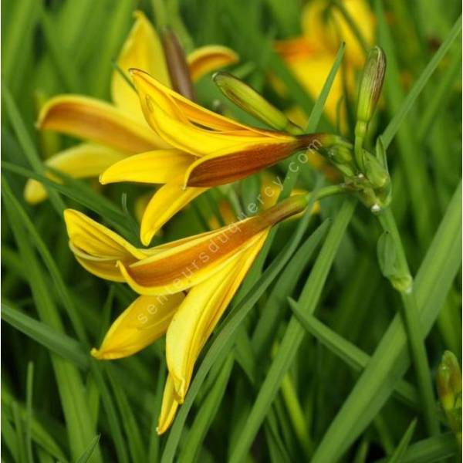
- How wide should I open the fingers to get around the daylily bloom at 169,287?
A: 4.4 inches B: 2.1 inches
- B
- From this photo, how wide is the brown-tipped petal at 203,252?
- 0.4 inches.
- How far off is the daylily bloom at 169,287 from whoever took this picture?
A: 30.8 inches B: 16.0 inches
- B
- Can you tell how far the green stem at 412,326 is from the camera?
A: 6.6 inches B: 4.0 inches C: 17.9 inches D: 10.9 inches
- C
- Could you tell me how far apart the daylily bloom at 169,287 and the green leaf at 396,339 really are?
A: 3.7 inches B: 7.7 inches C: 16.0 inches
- A
